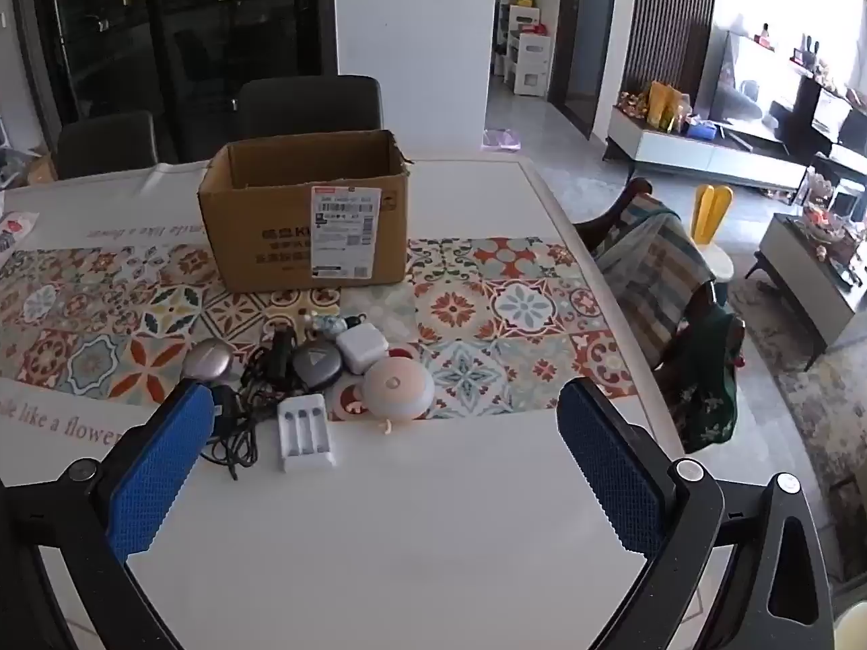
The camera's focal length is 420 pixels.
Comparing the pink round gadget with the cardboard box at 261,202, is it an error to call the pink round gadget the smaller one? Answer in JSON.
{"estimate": "no"}
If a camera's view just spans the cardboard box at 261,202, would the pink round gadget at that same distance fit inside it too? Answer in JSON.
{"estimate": "yes"}
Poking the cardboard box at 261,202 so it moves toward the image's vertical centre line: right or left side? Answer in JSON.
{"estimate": "left"}
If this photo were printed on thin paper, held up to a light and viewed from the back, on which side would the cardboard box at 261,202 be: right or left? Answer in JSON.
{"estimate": "right"}
